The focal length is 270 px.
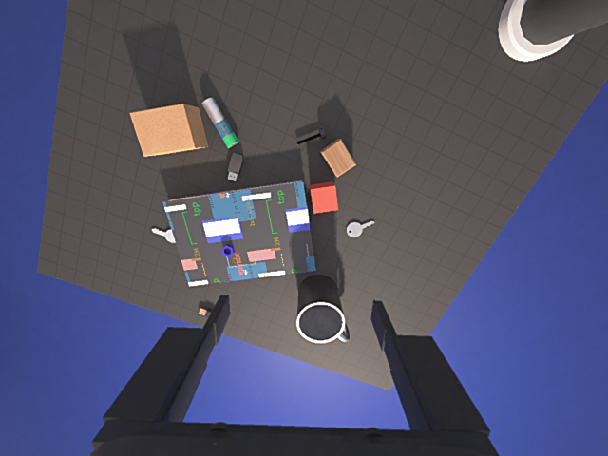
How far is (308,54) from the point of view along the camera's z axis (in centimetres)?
35.7

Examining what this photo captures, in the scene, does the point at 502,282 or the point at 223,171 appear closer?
the point at 223,171

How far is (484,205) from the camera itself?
1.378ft

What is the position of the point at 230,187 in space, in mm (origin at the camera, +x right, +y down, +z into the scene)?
(-113, -62, 414)

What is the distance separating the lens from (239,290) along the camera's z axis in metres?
0.47

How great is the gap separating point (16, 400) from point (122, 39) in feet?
7.59

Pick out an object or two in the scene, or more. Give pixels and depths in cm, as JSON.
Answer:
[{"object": "block", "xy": [338, 157], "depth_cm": 36.8}, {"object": "plug", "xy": [235, 165], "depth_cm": 39.3}, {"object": "key", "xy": [356, 228], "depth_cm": 43.0}, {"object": "book", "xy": [246, 226], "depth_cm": 40.8}, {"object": "bolt", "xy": [315, 136], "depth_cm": 38.1}, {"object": "mug", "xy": [320, 316], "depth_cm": 45.7}]

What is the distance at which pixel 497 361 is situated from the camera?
58.55 inches

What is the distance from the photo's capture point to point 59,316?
141.4 cm

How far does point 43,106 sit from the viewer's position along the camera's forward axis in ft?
3.58

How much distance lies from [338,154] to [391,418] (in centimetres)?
184.3

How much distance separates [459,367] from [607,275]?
84.3 centimetres

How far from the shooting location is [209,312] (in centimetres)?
47.4

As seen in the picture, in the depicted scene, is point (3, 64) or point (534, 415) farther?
point (534, 415)

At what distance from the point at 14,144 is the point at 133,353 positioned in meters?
1.14

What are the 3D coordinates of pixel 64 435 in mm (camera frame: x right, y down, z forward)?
(-1509, 1306, 1697)

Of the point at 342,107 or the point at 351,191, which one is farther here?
the point at 351,191

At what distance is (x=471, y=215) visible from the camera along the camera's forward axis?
1.395 ft
